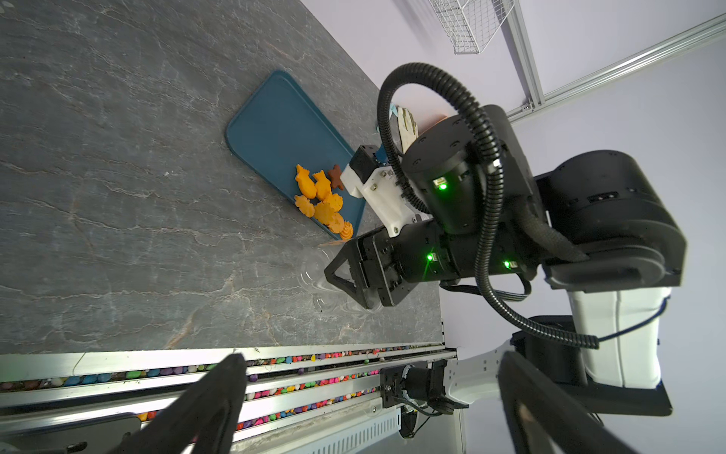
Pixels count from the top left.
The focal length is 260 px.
(1) In the wrist camera image, what side-to-side and up-down translation aligns the tool tip with the blue tray @ (278, 134)? Tell me briefly.
Solution: 157 mm left and 15 mm up.
(2) how far ahead of the gripper tips is the blue tray @ (278, 134) along its axis
Tell me briefly.
Solution: About 416 mm along the axis.
